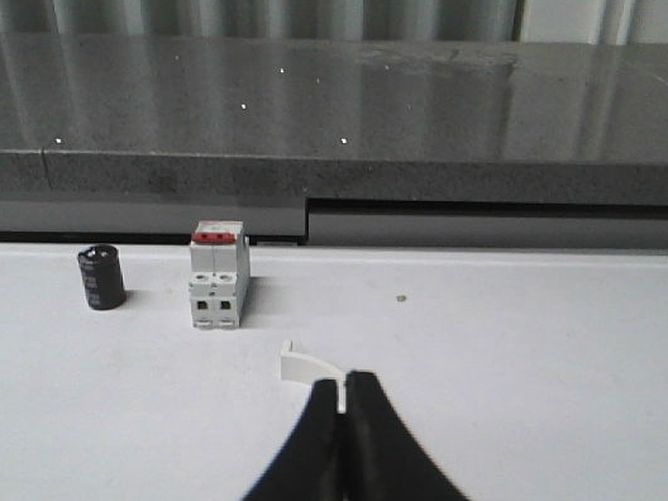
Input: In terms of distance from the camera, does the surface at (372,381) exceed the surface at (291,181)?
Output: no
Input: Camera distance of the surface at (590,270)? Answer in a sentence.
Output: Its depth is about 57.3 centimetres.
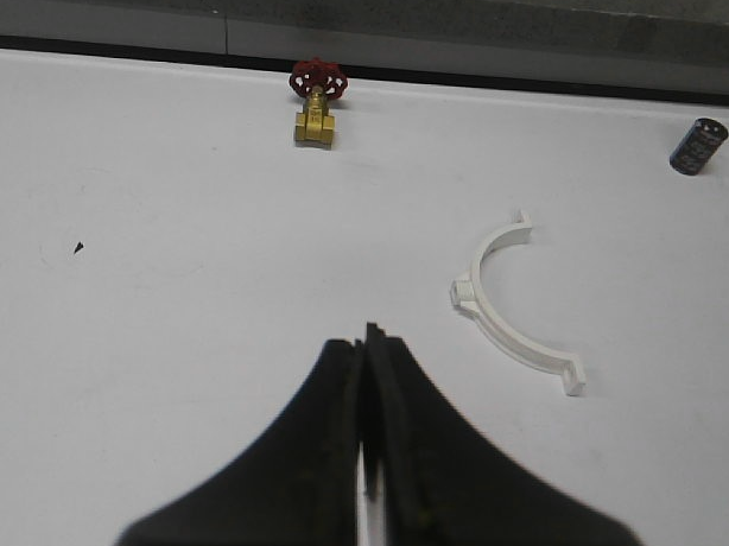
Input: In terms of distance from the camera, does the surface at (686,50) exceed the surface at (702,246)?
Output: yes
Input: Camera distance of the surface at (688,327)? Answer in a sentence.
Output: Its depth is about 44.3 centimetres.
